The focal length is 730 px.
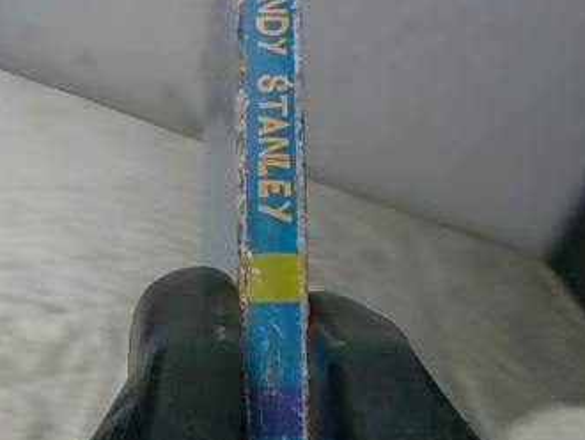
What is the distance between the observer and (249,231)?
8.2 cm

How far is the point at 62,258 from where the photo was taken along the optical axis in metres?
0.850

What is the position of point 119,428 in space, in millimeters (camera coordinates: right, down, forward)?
(-16, 19, 63)

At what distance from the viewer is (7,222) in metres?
0.872

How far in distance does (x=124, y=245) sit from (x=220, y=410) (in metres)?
0.891

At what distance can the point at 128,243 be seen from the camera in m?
0.937

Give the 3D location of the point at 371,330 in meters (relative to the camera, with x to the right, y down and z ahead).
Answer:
(0.008, 0.012, 0.079)

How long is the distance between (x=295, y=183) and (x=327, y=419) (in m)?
0.028

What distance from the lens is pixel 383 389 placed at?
69mm

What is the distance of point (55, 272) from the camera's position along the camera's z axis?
817 millimetres

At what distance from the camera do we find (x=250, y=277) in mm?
80

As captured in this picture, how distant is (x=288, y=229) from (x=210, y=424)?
27 mm

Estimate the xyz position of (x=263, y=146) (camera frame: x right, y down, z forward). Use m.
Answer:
(-0.004, -0.009, 0.086)

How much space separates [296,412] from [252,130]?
0.034 meters

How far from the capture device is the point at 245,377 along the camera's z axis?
0.070 m

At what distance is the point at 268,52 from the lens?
0.301 ft
